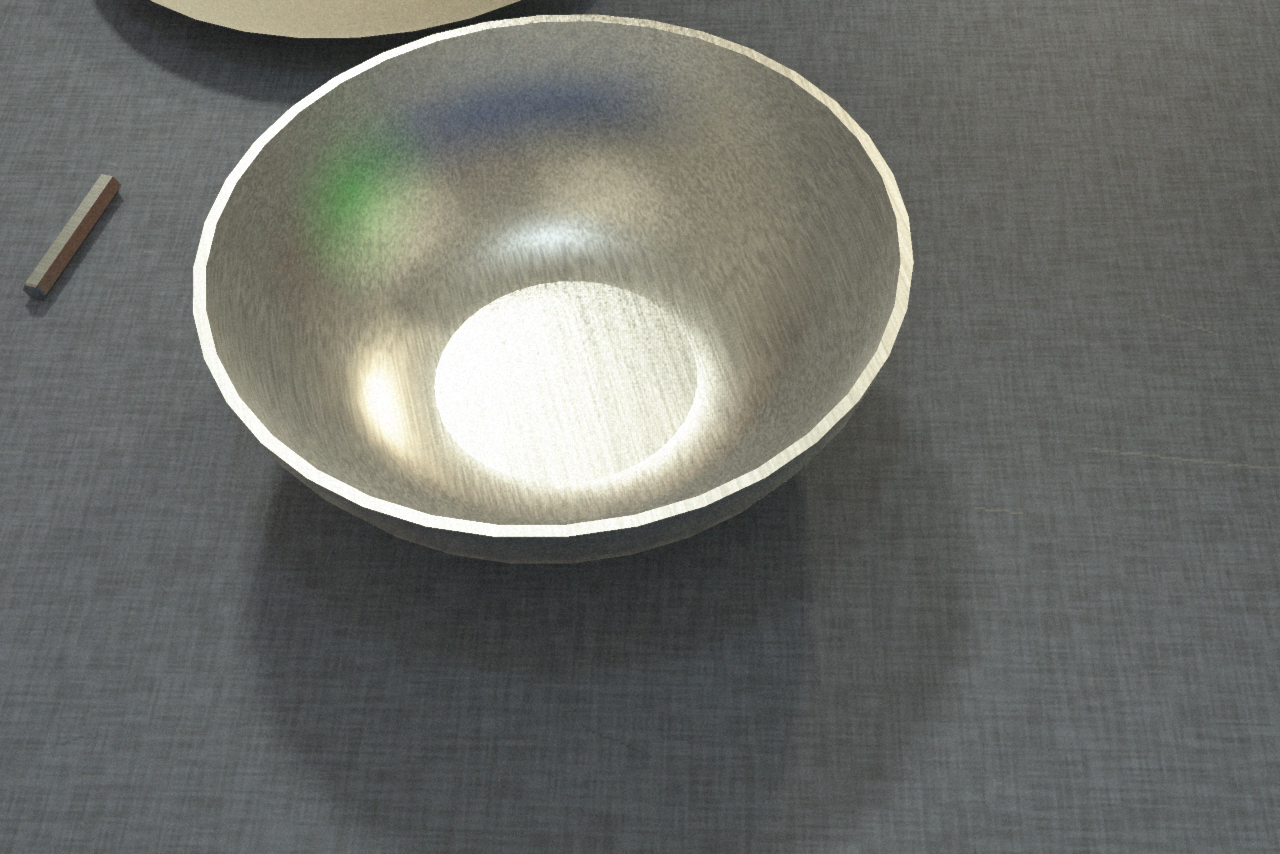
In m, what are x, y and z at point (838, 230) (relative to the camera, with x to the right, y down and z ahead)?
(0.051, -0.051, 0.438)

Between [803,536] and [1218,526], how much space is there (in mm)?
102

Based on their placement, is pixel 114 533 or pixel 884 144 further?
pixel 884 144

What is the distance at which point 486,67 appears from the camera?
1.528ft

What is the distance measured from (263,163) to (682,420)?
12.5 cm

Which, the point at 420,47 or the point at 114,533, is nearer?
the point at 114,533

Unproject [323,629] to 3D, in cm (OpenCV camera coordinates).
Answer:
(-7.6, 4.9, 40.8)

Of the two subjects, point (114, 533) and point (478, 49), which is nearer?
point (114, 533)

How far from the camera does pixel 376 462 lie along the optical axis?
1.387ft

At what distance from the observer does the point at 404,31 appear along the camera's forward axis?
0.52 m

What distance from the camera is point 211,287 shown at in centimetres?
40.7

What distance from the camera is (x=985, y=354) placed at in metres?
0.46

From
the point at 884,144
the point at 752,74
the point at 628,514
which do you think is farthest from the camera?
the point at 884,144

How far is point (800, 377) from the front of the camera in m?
0.43

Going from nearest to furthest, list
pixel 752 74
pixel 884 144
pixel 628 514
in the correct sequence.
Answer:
pixel 628 514 → pixel 752 74 → pixel 884 144

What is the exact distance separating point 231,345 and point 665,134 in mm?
137

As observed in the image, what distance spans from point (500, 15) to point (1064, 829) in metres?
0.32

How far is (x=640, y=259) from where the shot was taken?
47.2 cm

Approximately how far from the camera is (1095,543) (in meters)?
0.42

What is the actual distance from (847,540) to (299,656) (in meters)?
0.14

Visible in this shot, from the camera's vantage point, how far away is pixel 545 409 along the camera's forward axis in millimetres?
443

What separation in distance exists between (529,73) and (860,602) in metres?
0.17

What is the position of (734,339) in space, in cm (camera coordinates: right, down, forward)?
(2.5, -2.3, 45.3)
